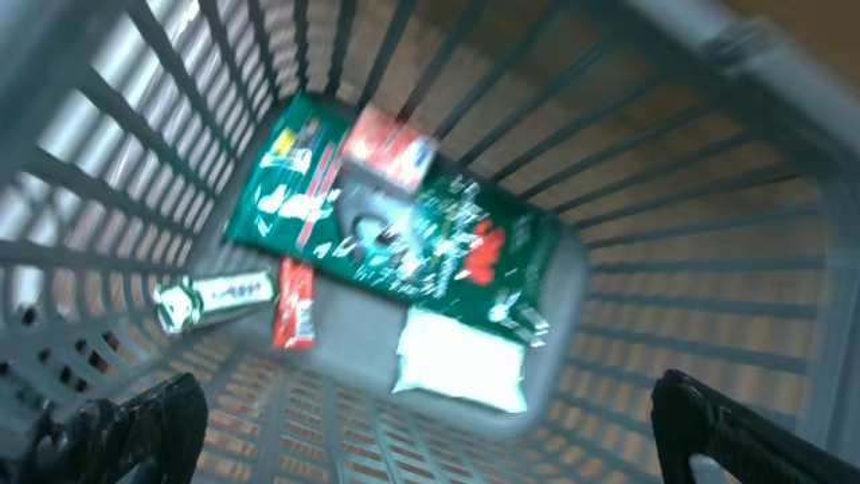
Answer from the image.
which object is farther from the fingertips, the tube or the white pouch? just the name please.
The white pouch
The location of the red bar located at (297, 303): how do I move the white pouch located at (464, 355) there, using the camera's left/right, up/down and forward/back? Give it in cm.
Left: 14.3cm / up: 5.5cm / back: 4.3cm
The green packet is where the tube has to end up. Which way does it move, left or right?
Right
Image question: is the green packet up or down from the red bar?
Up
Would a 52cm forward shift leave the gripper's fingertips short of the green packet? Reply YES or NO.
NO
